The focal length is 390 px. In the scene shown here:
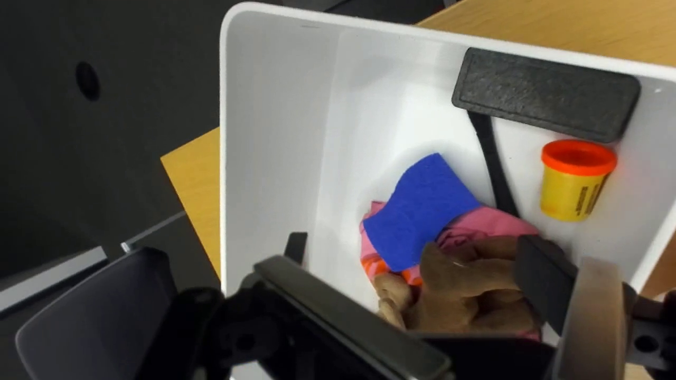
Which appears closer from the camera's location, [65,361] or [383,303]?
[383,303]

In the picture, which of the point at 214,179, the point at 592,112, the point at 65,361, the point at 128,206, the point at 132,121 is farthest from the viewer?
the point at 128,206

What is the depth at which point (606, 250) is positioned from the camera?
26.6 centimetres

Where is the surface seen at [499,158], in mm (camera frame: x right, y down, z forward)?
(150, -31, 363)

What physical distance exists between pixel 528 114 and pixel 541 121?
1.1cm

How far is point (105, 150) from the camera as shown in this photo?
2.213m

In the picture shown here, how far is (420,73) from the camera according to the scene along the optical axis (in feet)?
1.225

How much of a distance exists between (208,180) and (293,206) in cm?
20.0

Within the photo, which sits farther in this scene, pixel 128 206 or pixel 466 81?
pixel 128 206

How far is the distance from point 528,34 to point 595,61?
17.1 centimetres

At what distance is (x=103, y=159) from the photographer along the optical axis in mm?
2244

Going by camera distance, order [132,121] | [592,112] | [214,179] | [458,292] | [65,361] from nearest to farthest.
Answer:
1. [592,112]
2. [458,292]
3. [214,179]
4. [65,361]
5. [132,121]

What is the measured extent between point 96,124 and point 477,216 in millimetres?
2359

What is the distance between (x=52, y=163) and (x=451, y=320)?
2947 mm

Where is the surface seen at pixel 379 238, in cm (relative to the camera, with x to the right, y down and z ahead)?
(4.2, 4.9, 40.6)

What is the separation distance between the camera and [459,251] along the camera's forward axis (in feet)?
1.202

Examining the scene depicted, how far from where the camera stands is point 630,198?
0.253 metres

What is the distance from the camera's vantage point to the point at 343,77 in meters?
0.412

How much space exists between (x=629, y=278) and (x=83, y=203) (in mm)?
2960

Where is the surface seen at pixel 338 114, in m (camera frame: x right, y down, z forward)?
(-0.001, -0.086, 0.429)

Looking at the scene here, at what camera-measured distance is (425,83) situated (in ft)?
1.227

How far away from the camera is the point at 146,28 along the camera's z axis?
67.95 inches

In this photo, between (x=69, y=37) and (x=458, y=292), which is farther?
(x=69, y=37)
